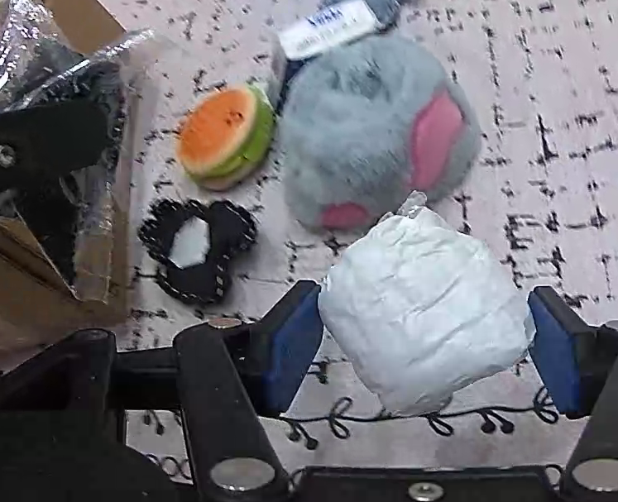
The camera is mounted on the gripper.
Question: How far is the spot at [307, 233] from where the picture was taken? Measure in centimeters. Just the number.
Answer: 30.9

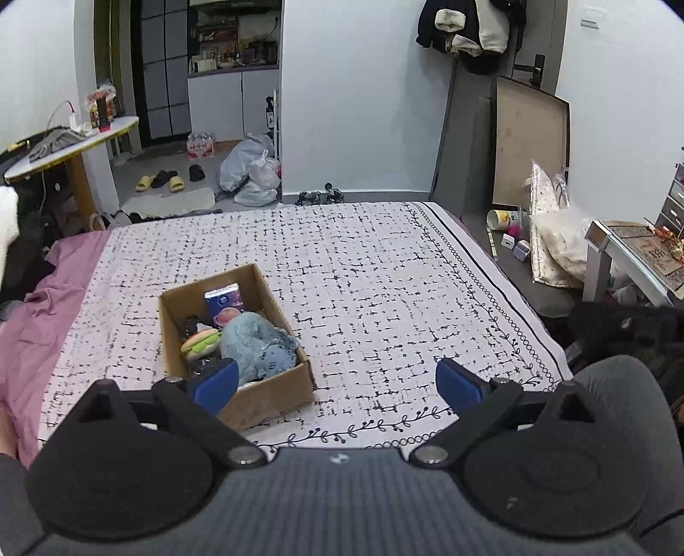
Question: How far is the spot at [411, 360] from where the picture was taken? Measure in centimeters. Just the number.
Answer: 46.3

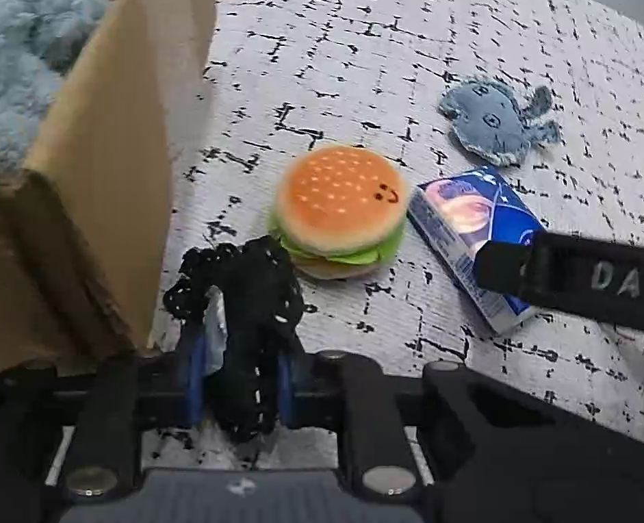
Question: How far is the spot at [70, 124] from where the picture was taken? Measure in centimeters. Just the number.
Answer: 8.1

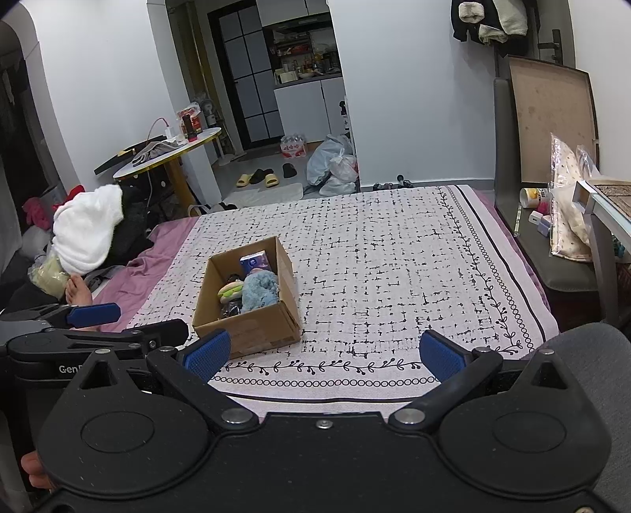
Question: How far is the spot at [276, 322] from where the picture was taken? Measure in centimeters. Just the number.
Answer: 42.9

